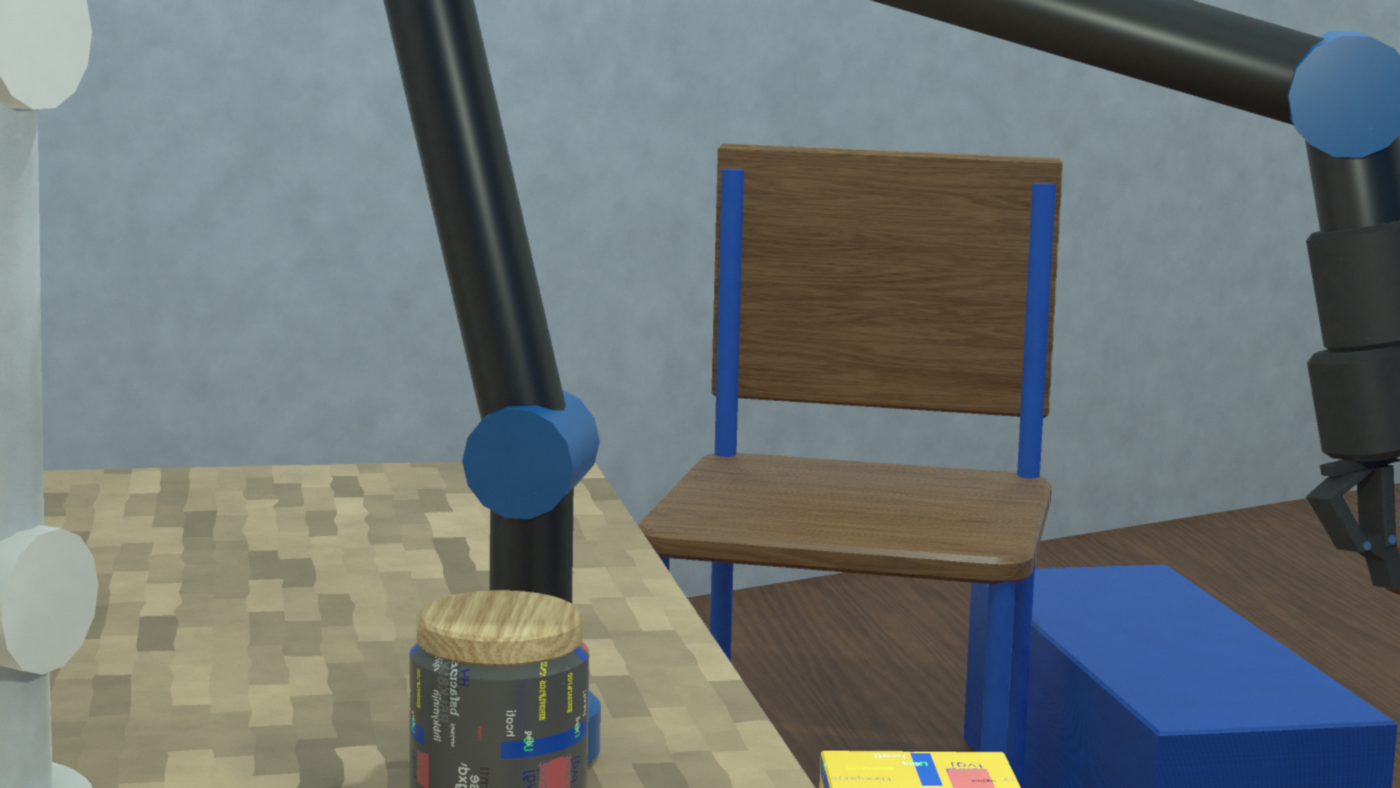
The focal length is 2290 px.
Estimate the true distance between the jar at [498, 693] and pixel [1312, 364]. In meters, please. 0.47 m
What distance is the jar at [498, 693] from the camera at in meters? 1.09 m
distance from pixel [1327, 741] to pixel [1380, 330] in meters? 1.50 m
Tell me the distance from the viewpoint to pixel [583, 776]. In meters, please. 1.13 m
